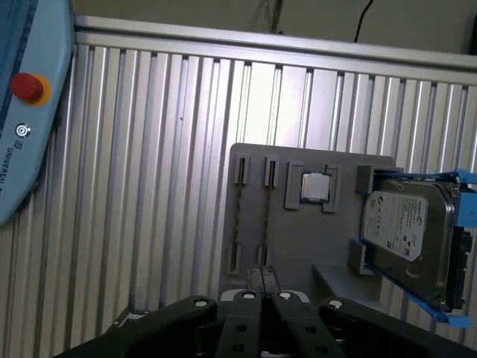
Question: I'd like the distance from the camera to the holder.
(1) 122 mm (2) 70 mm (3) 212 mm (4) 370 mm
Answer: 4

Question: the small square processor chip, width
(1) 57 mm (2) 33 mm
Answer: 2

Question: Any idea how far the blue teach pendant at (23, 112) is from the slatted aluminium table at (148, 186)?
(1) 166 mm (2) 86 mm (3) 324 mm (4) 629 mm
Answer: 1

Question: Can you measure the silver hard drive at (406, 234) to the small square processor chip at (314, 186)?
(1) 173 mm (2) 114 mm (3) 75 mm
Answer: 2

